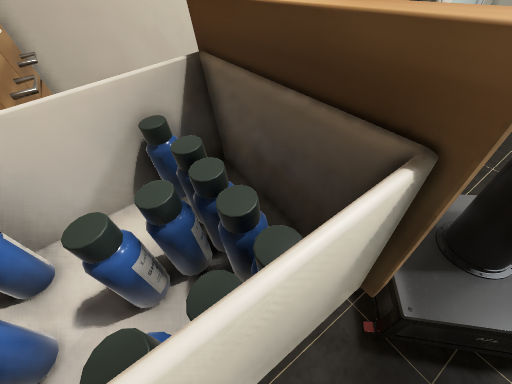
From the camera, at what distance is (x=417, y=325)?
2.113 ft

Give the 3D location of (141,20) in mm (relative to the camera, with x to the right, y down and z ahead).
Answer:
(-349, -523, 697)

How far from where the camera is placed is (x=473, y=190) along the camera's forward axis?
1225 mm

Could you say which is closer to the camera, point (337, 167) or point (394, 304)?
point (337, 167)

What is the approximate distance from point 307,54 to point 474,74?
0.219ft

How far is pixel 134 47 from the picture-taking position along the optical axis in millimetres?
724

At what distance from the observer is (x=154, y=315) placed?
0.530 ft

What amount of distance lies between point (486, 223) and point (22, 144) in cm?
85.8

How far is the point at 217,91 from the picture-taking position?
201 millimetres

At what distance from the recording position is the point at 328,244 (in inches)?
2.46

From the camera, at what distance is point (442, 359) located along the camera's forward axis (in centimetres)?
76.4

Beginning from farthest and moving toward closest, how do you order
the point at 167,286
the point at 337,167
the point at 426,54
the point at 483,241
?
the point at 483,241
the point at 167,286
the point at 337,167
the point at 426,54

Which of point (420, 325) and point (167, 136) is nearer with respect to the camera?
point (167, 136)

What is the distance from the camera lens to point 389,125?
0.093m

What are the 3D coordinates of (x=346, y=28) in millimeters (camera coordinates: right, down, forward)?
(35, -63, 89)

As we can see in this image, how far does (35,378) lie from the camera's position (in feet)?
0.448

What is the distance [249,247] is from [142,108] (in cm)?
15.1

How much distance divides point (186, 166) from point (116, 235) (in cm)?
6.2

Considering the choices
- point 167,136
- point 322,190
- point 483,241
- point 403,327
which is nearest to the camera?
point 322,190

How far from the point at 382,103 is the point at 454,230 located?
2.659 ft

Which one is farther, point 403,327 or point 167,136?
point 403,327

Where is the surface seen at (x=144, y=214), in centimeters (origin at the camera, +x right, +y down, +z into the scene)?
(-6.2, 1.3, 12.7)

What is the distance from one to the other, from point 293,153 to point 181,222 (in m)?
0.083
